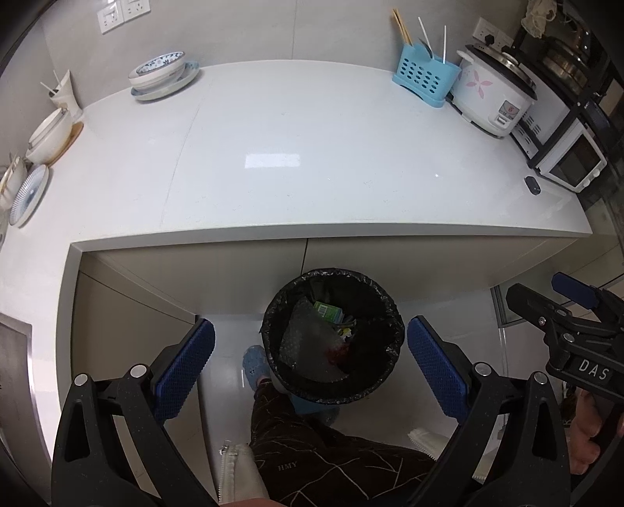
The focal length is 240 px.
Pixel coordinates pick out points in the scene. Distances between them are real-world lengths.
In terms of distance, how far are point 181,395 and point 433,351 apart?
9.9 centimetres

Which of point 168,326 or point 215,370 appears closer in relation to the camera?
point 168,326

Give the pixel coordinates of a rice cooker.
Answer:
(491, 98)

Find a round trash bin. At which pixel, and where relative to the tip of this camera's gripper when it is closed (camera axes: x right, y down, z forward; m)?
[367, 351], offset (0.139, 0.195, 0.407)

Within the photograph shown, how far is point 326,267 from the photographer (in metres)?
0.499

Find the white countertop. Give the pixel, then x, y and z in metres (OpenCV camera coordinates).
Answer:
(312, 156), at (0.004, -0.152, 0.345)

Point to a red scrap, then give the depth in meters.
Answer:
[336, 353], 0.614 meters

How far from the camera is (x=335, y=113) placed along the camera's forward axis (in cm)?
40.1

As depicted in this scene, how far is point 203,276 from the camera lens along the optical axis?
1.626 ft

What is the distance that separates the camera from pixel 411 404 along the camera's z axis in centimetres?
94.1

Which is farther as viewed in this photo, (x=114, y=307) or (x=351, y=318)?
(x=351, y=318)

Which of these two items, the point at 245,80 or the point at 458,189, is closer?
the point at 458,189

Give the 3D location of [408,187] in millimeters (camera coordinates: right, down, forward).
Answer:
(153, -108, 341)

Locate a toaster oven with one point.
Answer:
(569,164)

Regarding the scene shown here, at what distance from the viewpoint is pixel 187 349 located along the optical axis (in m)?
0.080

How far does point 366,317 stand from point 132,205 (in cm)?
55.1

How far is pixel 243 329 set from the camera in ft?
3.422

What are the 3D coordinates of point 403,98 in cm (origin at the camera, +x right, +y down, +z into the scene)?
(23.4, -39.5, 47.1)

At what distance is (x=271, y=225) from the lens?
11.54 inches

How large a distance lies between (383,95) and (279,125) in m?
0.291

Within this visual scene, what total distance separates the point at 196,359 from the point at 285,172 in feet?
0.951

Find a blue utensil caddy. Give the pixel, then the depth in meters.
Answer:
(425, 76), 0.428 meters

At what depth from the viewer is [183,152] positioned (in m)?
0.332
